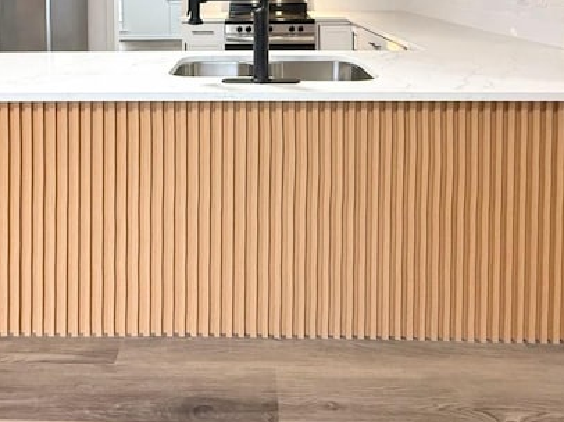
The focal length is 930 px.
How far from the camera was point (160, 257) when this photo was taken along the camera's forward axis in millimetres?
2820

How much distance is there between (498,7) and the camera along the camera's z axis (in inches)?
187

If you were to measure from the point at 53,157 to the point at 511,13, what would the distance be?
265cm

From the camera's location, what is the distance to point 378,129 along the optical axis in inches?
108

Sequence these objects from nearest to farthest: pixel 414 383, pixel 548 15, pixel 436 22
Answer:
pixel 414 383 < pixel 548 15 < pixel 436 22

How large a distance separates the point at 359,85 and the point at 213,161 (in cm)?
49

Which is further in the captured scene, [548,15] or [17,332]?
[548,15]

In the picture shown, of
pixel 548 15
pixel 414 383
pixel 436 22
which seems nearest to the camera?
pixel 414 383

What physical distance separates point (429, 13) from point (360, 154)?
12.7ft

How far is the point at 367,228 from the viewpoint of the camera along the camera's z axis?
2810mm

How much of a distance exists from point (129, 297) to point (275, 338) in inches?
18.3

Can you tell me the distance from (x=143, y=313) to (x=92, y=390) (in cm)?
40

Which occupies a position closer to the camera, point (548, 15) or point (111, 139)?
point (111, 139)

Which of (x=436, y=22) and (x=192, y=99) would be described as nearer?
(x=192, y=99)

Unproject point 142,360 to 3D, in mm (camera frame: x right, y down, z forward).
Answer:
(-406, 434, 2712)

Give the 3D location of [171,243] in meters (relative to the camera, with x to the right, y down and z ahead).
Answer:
(-0.33, 0.10, 2.81)

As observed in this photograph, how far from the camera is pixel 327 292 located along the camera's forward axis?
285cm

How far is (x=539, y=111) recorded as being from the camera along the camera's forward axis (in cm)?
272

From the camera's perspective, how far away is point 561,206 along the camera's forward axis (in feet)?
9.12

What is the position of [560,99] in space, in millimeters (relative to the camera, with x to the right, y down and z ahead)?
(766, -309, 2593)

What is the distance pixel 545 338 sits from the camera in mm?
2863

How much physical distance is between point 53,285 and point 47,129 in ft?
1.57

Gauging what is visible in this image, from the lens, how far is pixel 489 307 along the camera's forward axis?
9.36 feet
